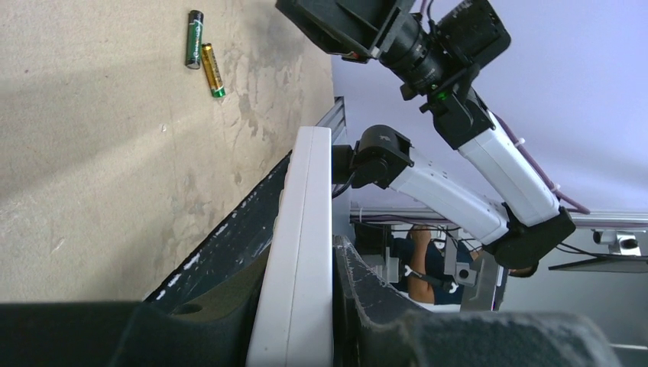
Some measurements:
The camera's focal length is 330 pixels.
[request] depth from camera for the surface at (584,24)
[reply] 596 mm
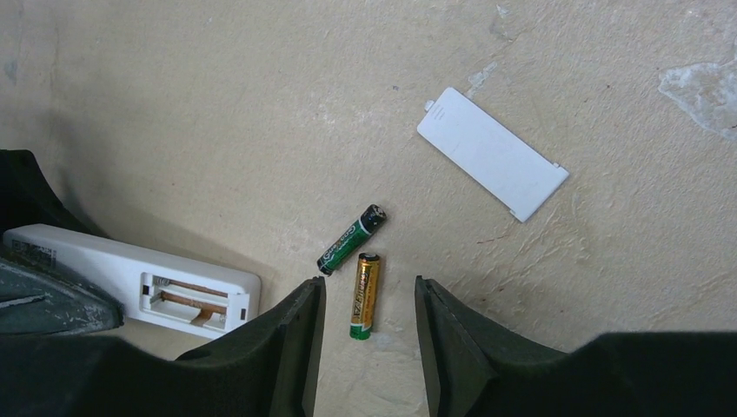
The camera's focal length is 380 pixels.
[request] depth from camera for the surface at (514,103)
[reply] 154 mm
